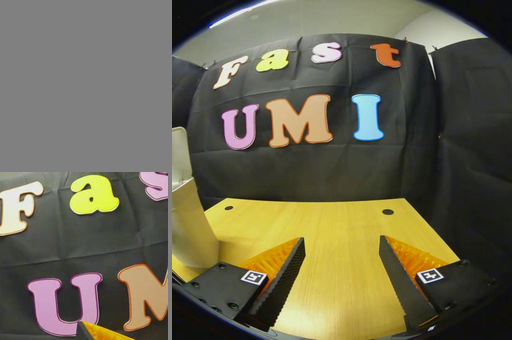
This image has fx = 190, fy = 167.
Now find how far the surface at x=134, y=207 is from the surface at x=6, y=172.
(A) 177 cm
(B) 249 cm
A
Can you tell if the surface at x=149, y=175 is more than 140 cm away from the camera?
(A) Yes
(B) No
B
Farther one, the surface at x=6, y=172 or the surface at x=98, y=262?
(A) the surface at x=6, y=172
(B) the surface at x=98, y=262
A
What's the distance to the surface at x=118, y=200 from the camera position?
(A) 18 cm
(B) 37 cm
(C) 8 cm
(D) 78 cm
D
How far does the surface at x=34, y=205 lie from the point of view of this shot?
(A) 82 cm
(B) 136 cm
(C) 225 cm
A
